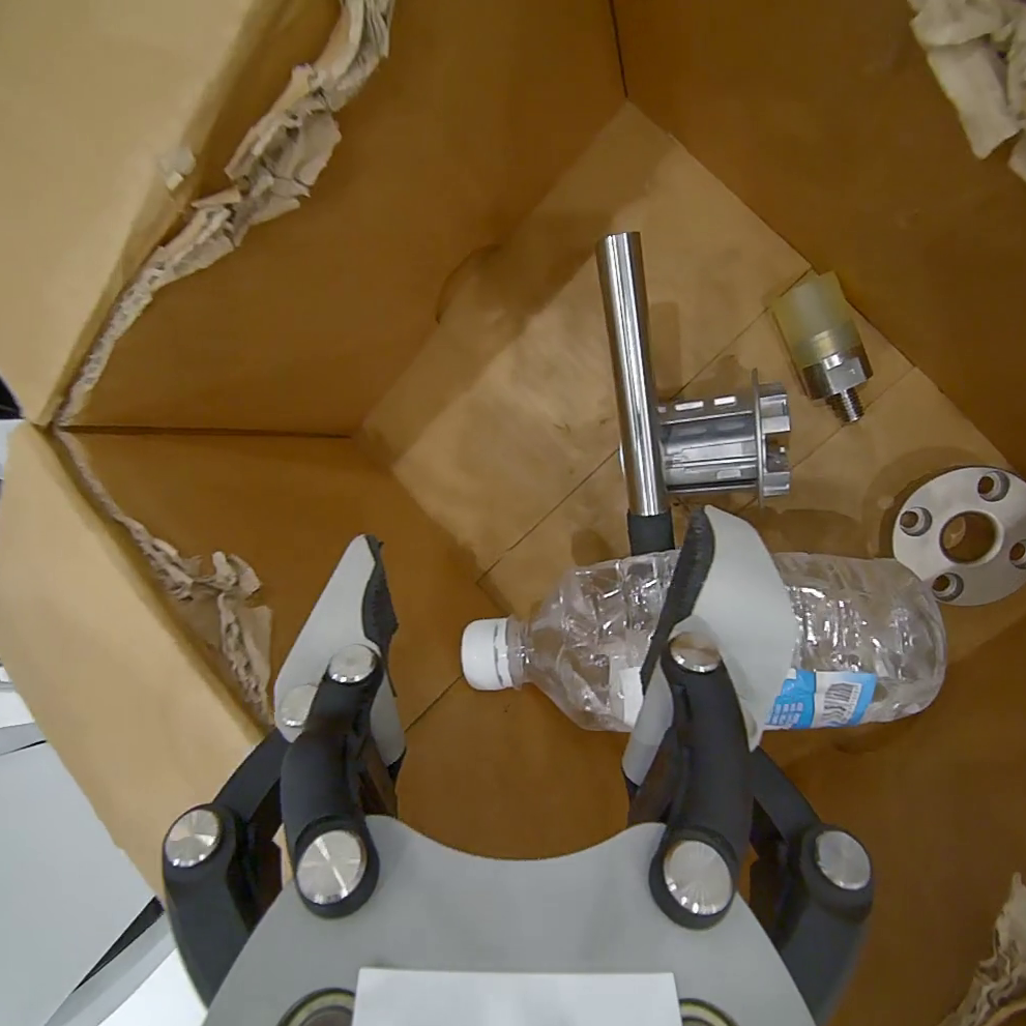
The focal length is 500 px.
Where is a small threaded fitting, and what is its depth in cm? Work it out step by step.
Position in the image: (823, 336)
Endpoints: (798, 281), (857, 421)
Apparent size = sqrt((857 - 798)^2 + (421 - 281)^2) = 152 px
Physical size ≈ 6.4 cm
Depth = focal length * physical size / apparent size = 500 * 6.4 / 152 = 21.1 cm
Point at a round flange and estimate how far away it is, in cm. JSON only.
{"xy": [973, 533], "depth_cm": 19.8}
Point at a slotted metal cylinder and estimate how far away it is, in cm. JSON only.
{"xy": [720, 445], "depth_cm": 19.8}
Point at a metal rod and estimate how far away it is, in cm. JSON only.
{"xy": [626, 363], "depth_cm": 19.2}
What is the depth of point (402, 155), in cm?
16.4
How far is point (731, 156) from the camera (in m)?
0.195
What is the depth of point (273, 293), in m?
0.172
